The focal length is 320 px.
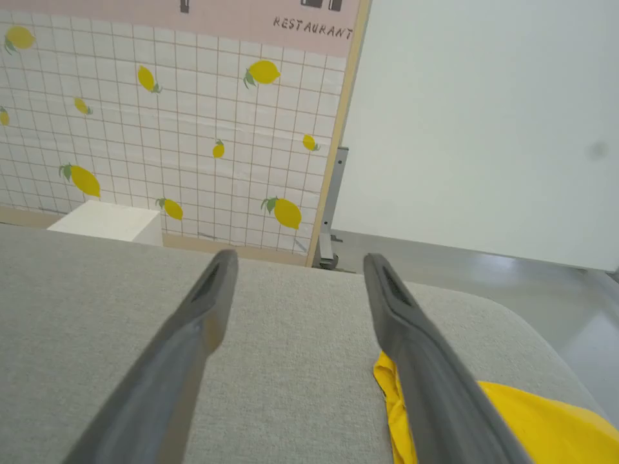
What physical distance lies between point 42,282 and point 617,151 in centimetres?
140.3

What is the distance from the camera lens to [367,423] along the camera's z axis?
0.258 meters

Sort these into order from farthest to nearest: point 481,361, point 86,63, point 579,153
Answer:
point 579,153 → point 86,63 → point 481,361

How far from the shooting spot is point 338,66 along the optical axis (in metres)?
0.718

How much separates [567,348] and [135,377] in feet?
3.806

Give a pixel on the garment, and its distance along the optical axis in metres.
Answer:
(527, 418), 0.269 metres

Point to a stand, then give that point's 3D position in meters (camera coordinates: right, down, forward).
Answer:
[507,129], at (0.578, -0.299, 0.955)

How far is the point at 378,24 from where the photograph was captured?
32.68 inches

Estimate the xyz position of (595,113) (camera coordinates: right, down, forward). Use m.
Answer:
(0.811, -0.336, 0.925)

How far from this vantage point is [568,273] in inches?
49.03

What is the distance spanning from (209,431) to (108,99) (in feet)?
2.701

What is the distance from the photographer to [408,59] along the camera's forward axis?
869 millimetres

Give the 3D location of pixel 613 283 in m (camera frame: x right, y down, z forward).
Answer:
(1.124, 0.189, 1.213)

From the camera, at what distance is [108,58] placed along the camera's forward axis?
707mm

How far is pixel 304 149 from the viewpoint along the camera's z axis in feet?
2.662

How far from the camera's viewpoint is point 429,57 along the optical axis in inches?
34.13

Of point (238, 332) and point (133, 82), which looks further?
point (133, 82)

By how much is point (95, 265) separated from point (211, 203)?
0.546 meters

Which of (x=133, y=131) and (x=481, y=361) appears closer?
(x=481, y=361)
